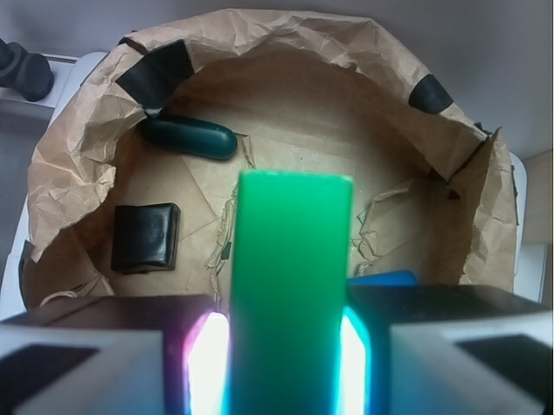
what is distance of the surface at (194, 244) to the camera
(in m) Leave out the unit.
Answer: 0.223
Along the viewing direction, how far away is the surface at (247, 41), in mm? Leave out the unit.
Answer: 147
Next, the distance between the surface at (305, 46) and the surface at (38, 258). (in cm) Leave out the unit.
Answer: 16.8
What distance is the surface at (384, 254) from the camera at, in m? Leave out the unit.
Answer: 0.234
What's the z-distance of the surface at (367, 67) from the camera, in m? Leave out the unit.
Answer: 0.160
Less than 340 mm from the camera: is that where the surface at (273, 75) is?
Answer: Yes
